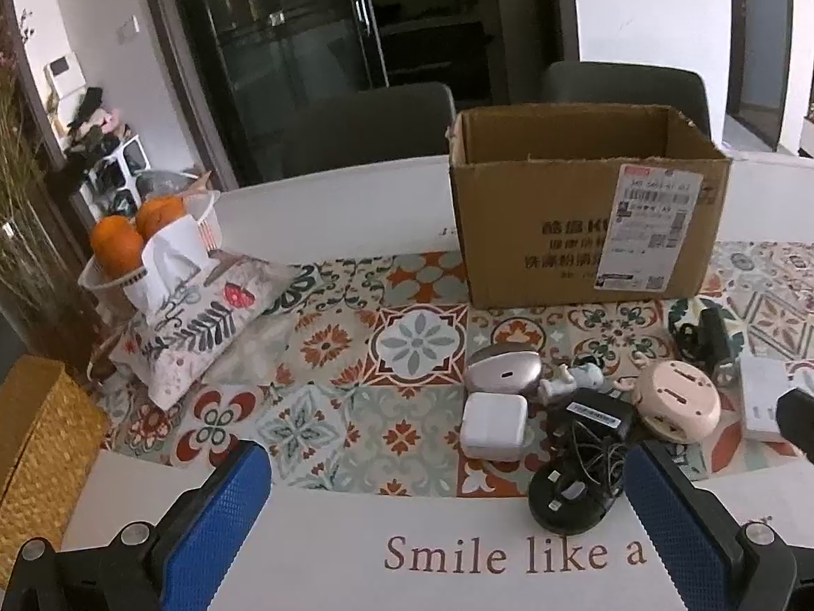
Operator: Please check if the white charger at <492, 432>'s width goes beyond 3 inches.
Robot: no
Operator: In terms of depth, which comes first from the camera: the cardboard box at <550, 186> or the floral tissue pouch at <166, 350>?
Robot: the cardboard box
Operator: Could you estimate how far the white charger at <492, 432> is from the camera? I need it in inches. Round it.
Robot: ~11 inches
